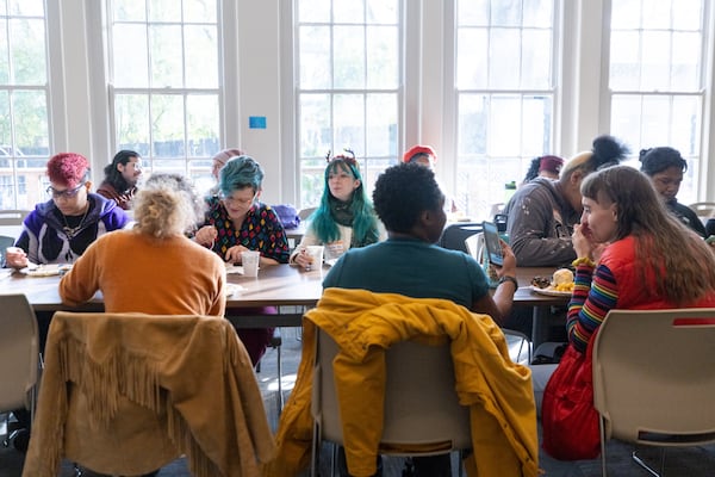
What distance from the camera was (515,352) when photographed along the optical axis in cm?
411

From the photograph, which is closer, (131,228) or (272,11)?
(131,228)

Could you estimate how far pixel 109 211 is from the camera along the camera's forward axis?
320 centimetres

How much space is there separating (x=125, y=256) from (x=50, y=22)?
4166 millimetres

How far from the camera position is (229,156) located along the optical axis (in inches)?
191

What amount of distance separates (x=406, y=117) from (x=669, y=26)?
99.7 inches

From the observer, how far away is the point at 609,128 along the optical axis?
601cm

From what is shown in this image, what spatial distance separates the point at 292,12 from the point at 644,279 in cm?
440

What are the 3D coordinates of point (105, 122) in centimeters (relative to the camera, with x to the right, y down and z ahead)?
(-215, -99, 557)

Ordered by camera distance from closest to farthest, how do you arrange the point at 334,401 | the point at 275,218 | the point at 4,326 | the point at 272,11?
the point at 334,401 < the point at 4,326 < the point at 275,218 < the point at 272,11

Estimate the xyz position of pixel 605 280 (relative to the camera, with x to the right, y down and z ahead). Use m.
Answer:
(0.75, 0.13, 1.98)

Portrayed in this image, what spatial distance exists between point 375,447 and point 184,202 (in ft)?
3.46

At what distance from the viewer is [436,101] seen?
18.9ft

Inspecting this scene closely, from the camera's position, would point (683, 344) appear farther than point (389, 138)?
No

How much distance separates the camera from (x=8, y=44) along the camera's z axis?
5410 millimetres

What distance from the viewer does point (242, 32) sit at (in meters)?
5.42

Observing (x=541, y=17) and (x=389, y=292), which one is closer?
(x=389, y=292)

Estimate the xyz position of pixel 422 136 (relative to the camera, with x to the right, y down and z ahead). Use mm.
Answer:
(577, -905, 5812)

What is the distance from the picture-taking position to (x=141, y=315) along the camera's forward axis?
1.67 metres

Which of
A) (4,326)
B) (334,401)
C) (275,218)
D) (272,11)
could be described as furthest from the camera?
(272,11)

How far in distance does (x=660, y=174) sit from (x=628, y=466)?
5.11ft

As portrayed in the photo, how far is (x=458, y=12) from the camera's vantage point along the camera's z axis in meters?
5.75

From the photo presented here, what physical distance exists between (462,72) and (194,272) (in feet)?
14.2
